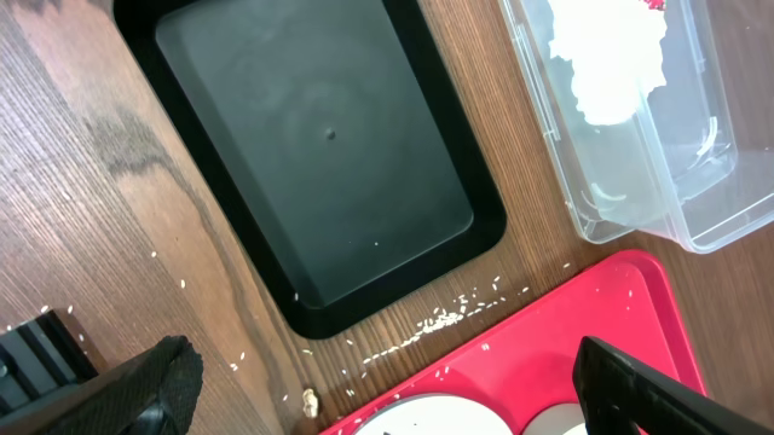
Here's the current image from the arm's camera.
If the end effector should aim straight at the black tray at (302, 85), what in-plane move is needed? No need to be exact. Answer in a sentence. Go 7 centimetres to the left and 3 centimetres up.
Gripper-to-red tray at (509, 369) alignment offset, please. No need to be exact. Answer in a sentence. Go 12 centimetres to the right and 22 centimetres down.
How deep is the black tray at (302, 85) relative to the fingertips, in the gripper's pointing direction? No need to be exact. Tell me briefly. The black tray at (302, 85): 25 centimetres.
Estimate how much forward motion is left before the fingertips draw level with the red tray at (509, 369). No need to be exact. Tell me briefly. Roughly 20 centimetres.
